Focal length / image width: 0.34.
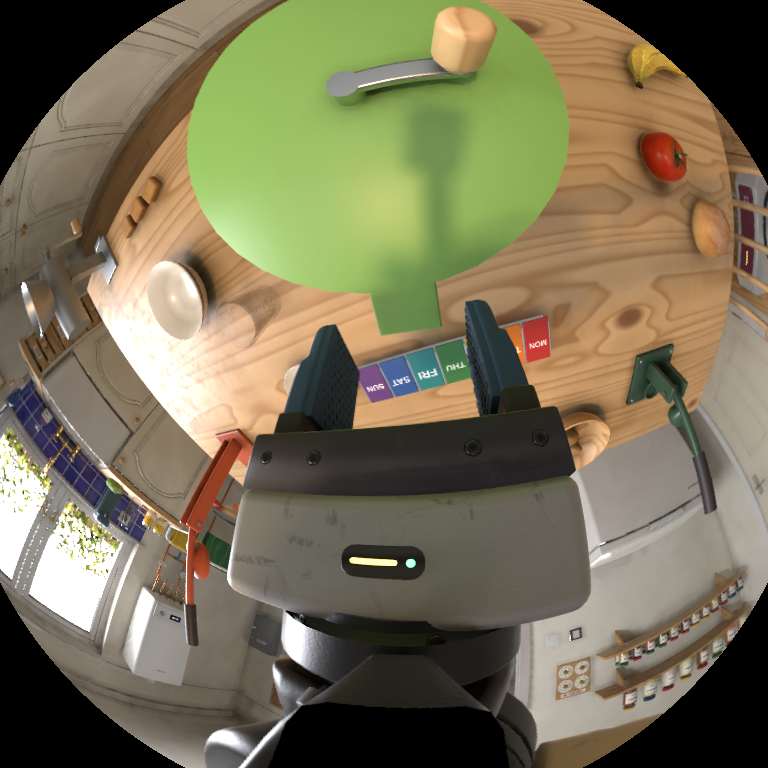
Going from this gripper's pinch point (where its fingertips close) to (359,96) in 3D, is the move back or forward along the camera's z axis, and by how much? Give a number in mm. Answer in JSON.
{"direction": "back", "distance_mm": 63}

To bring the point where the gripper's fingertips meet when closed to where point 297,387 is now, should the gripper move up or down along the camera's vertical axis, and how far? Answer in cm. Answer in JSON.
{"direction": "down", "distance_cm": 2.3}

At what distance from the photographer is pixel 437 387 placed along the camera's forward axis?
0.361 meters

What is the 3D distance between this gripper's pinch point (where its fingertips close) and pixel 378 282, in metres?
0.041

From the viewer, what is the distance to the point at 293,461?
71 mm

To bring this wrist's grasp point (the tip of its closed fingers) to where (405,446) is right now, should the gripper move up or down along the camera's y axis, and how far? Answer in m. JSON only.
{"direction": "down", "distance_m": 0.038}

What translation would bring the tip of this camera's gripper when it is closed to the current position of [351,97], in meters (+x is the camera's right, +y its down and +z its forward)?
(-0.026, -0.105, -0.065)

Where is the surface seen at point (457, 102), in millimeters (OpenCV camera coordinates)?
(35, -132, 67)

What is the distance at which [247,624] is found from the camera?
1.482 m

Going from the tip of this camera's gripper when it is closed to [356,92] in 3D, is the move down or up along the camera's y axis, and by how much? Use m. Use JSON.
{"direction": "up", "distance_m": 0.105}

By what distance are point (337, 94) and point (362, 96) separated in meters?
0.014

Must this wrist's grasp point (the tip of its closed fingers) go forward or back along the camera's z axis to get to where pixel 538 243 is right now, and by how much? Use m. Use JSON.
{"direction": "forward", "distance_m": 0.093}

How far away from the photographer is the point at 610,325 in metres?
0.258

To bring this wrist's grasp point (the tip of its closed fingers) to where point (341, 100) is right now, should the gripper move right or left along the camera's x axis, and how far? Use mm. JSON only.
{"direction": "left", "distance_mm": 30}

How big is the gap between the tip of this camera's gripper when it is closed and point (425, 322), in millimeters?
34

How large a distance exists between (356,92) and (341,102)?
11 millimetres

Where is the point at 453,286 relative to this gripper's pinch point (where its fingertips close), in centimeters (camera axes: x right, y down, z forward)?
(6.7, -8.7, 14.2)

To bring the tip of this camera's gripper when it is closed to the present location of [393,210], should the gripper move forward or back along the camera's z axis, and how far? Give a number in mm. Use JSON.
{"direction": "back", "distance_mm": 19}

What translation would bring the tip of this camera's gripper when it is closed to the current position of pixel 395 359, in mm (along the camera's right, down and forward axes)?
(3, -8, 182)
